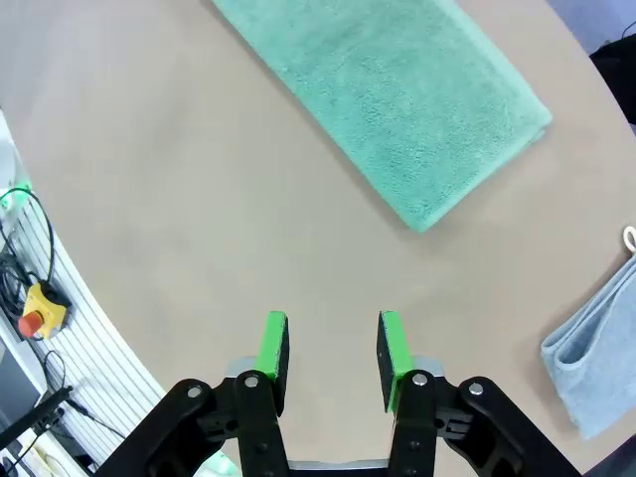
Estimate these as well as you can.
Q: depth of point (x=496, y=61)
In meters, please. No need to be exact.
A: About 0.27 meters.
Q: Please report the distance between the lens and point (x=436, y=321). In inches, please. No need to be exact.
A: Looks like 13 inches.
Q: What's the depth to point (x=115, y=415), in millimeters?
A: 588 millimeters, roughly.
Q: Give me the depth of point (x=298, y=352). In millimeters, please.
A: 345 millimeters or so.
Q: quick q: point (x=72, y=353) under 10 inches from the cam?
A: No
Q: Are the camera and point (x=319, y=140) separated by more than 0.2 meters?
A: Yes
